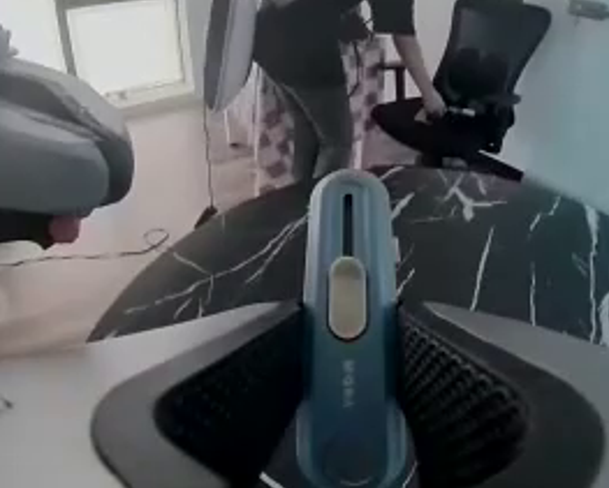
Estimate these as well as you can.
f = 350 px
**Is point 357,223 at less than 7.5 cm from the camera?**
No

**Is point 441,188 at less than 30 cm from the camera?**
No

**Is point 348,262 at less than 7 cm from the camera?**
No

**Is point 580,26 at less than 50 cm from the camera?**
No

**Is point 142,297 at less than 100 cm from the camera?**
Yes

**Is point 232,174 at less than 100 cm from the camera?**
No

